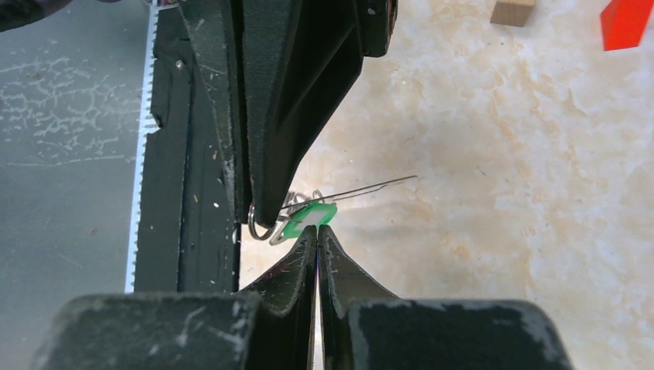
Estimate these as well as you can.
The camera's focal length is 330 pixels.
> How far forward of the tool tip is the red block, along the tool axis? Roughly is fine.
8 inches
> Is the red block located on the left relative to the gripper in this image?
no
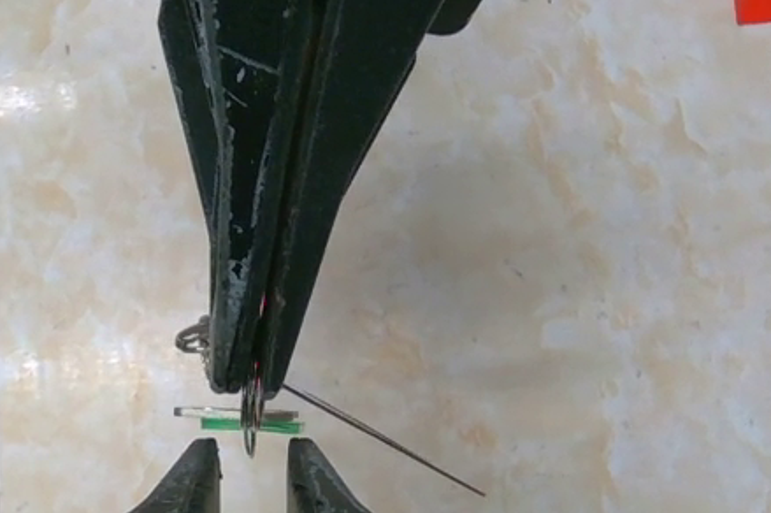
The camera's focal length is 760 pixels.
> How far forward of the tool tip is the red block, along the tool axis? Roughly is fine.
9 inches
> Is the red block located on the left relative to the gripper in this image?
no
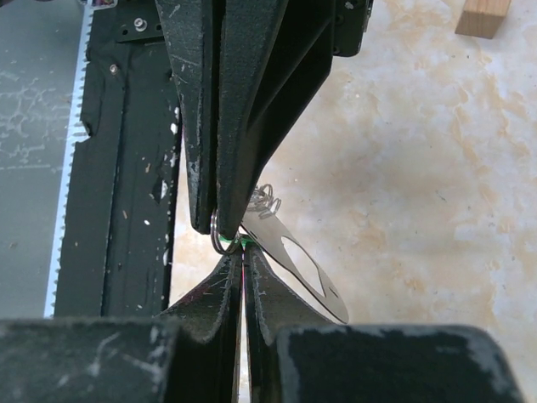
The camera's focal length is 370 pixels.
> How far forward of the tool tip is the wooden block at [477, 22], along the tool axis? Roughly is fine.
8 inches
> Is the wooden block at [477, 22] located on the left relative to the gripper in this image?
no
